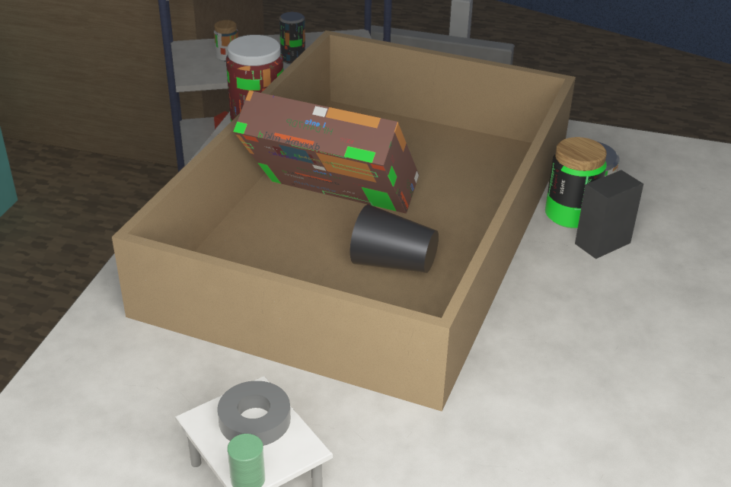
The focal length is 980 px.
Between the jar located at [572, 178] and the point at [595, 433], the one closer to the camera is the point at [595, 433].
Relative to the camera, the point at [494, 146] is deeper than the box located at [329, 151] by 0.28 m.
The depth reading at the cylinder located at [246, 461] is 0.87 m.
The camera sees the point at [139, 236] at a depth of 1.14 m.
